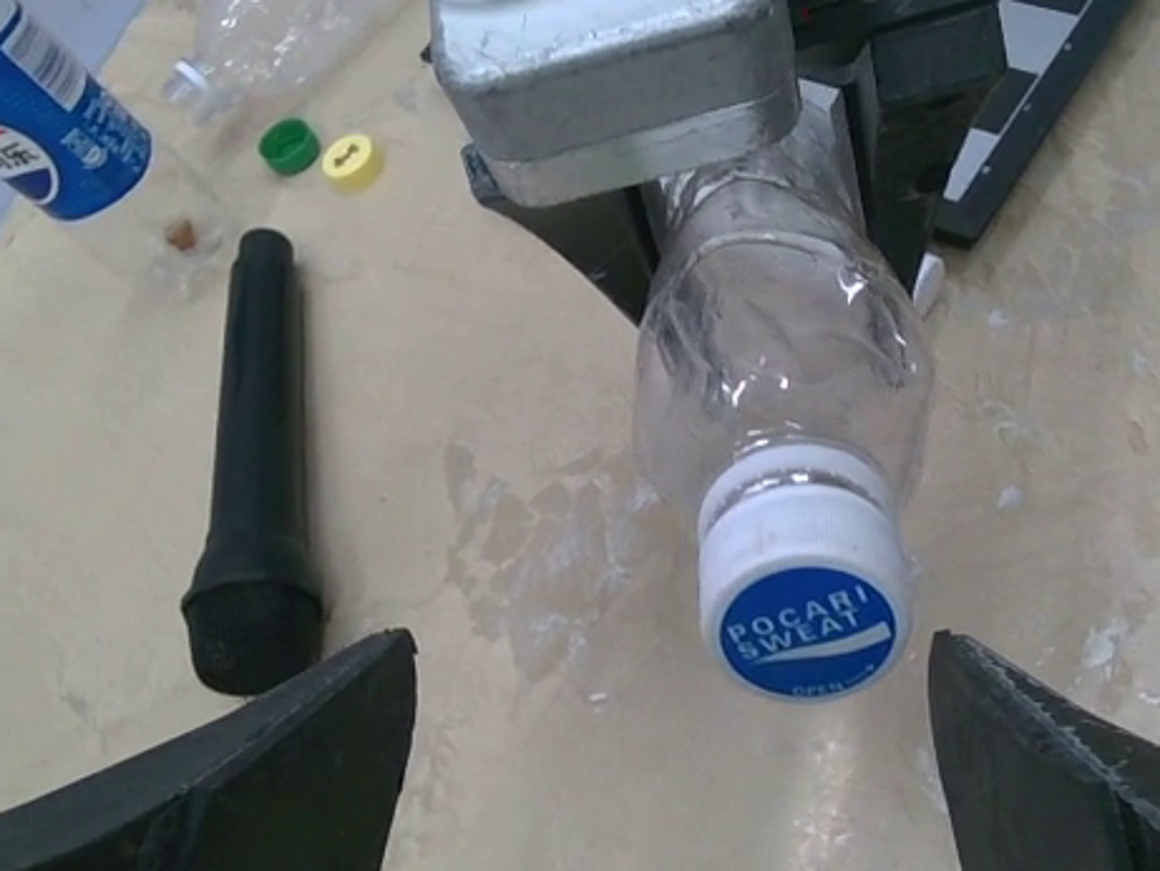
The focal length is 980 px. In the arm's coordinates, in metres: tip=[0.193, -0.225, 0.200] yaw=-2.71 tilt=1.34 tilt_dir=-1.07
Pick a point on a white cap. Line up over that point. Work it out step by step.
White cap: at (803, 580)
Where the gripper would land: (859, 848)
Gap right in the picture: about 0.024 m (as if seen from straight overhead; perspective puts the point's pixel left of the landing spot)
Gap up in the picture: about 0.003 m
Picture right, in the arm's axes = (cos(yaw), sin(yaw)) = (cos(-2.71), sin(-2.71)) = (-0.908, -0.418)
Picture up, in the arm's axes = (-sin(yaw), cos(yaw)) = (0.418, -0.908)
Move = gap right * picture right + gap up * picture up = 0.024 * (-0.908, -0.418) + 0.003 * (0.418, -0.908) = (-0.021, -0.013) m
Goal = tip + move = (0.193, -0.225) + (-0.021, -0.013) = (0.172, -0.238) m
Length of the move = sqrt((-0.021)^2 + (-0.013)^2) = 0.025 m
Already lined up (within 0.02 m)? 0.025 >= 0.02, so no
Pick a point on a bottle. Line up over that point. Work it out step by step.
Bottle: at (783, 396)
Where the gripper would land: (859, 848)
Gap right in the picture: about 0.020 m (as if seen from straight overhead; perspective puts the point's pixel left of the landing spot)
Gap up in the picture: about 0.038 m
Picture right, in the arm's axes = (cos(yaw), sin(yaw)) = (cos(-2.71), sin(-2.71)) = (-0.908, -0.418)
Picture up, in the arm's axes = (-sin(yaw), cos(yaw)) = (0.418, -0.908)
Move = gap right * picture right + gap up * picture up = 0.020 * (-0.908, -0.418) + 0.038 * (0.418, -0.908) = (-0.002, -0.043) m
Goal = tip + move = (0.193, -0.225) + (-0.002, -0.043) = (0.191, -0.268) m
Length of the move = sqrt((-0.002)^2 + (-0.043)^2) = 0.043 m
Already lined up (within 0.02 m)? 0.043 >= 0.02, so no
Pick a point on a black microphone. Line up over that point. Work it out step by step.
Black microphone: at (250, 605)
Where the gripper would land: (859, 848)
Gap right in the picture: about -0.210 m
Gap up in the picture: about 0.085 m
Picture right, in the arm's axes = (cos(yaw), sin(yaw)) = (cos(-2.71), sin(-2.71)) = (-0.908, -0.418)
Picture up, in the arm's axes = (-sin(yaw), cos(yaw)) = (0.418, -0.908)
Move = gap right * picture right + gap up * picture up = -0.210 * (-0.908, -0.418) + 0.085 * (0.418, -0.908) = (0.226, 0.011) m
Goal = tip + move = (0.193, -0.225) + (0.226, 0.011) = (0.419, -0.214) m
Length of the move = sqrt(0.226^2 + 0.011^2) = 0.226 m
Already lined up (within 0.02 m)? 0.226 >= 0.02, so no
